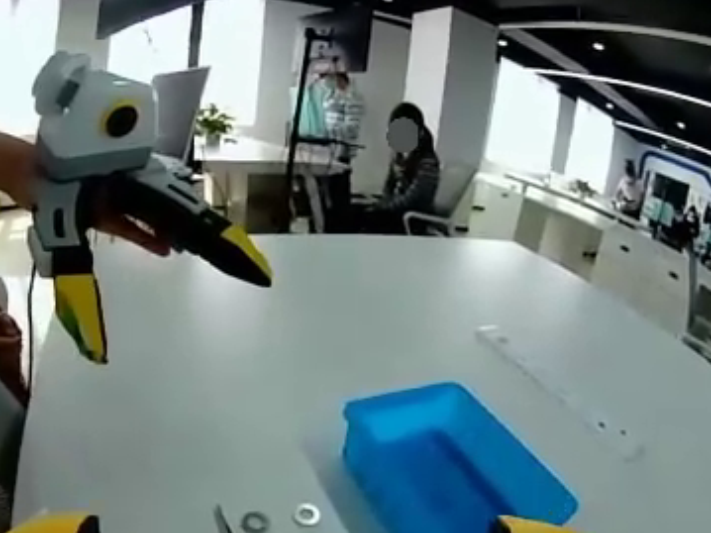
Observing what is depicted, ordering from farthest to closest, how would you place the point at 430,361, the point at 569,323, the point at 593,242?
the point at 593,242 → the point at 569,323 → the point at 430,361

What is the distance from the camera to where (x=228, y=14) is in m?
3.672

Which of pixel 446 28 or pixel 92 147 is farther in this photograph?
pixel 446 28

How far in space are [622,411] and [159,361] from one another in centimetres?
57.9

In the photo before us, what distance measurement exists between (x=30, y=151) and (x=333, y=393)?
34.7cm

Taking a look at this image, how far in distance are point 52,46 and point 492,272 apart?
14.850 ft

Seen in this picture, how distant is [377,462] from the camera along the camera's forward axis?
27.0cm

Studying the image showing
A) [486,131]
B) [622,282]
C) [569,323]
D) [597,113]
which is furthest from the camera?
[597,113]

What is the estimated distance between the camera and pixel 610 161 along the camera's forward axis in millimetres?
5654

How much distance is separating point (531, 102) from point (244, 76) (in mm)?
3644

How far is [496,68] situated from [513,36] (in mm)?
723

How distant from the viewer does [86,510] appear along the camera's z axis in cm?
20.9

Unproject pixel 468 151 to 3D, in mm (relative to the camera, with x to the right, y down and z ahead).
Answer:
(1261, -1291, 4423)

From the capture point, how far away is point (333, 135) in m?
2.034

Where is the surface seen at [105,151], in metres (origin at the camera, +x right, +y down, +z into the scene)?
(-0.149, -0.077, 0.218)

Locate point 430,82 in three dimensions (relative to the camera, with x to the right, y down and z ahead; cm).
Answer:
(84.3, -198.6, 415.1)

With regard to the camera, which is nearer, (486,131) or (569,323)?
(569,323)

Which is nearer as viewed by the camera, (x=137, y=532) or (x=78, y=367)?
(x=137, y=532)

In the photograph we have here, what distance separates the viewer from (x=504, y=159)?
16.366 ft

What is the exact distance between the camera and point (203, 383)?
14.84 inches

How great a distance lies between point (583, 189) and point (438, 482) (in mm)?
5519

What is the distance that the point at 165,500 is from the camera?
240 mm

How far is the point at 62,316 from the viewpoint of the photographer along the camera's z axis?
179mm
